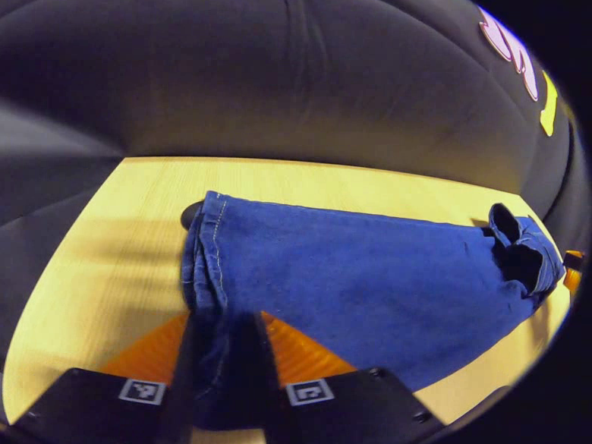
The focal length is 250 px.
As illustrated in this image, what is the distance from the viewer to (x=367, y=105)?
262 mm

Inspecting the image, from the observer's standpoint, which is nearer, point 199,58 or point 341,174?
point 199,58

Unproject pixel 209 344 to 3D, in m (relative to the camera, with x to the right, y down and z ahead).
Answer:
(-0.048, 0.089, 0.128)

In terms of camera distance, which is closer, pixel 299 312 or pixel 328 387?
pixel 328 387

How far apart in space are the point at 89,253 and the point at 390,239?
1.011ft

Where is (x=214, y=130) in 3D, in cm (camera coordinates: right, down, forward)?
(-9.6, -13.2, 27.1)

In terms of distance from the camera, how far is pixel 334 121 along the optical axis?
0.284 metres

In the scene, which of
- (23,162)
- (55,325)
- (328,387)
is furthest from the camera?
(23,162)

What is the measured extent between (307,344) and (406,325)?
12.1 centimetres

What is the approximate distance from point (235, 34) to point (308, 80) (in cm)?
9.5

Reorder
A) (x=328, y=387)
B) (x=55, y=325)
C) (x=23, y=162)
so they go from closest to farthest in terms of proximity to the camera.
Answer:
(x=328, y=387)
(x=55, y=325)
(x=23, y=162)

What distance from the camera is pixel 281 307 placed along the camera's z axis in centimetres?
17.3

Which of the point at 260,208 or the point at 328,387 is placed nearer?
the point at 328,387

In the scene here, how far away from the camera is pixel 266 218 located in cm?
23.7

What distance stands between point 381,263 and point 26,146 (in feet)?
1.481

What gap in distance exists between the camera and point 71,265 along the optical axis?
5.79 inches

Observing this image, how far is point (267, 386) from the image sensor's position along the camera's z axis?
0.227ft

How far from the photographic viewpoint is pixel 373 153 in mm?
352

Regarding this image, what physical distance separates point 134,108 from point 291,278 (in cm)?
26.8

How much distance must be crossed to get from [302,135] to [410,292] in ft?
0.806

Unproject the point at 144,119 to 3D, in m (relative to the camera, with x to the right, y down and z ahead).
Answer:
(-0.173, -0.144, 0.226)

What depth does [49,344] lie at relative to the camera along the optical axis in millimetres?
88

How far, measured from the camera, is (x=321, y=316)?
0.174m
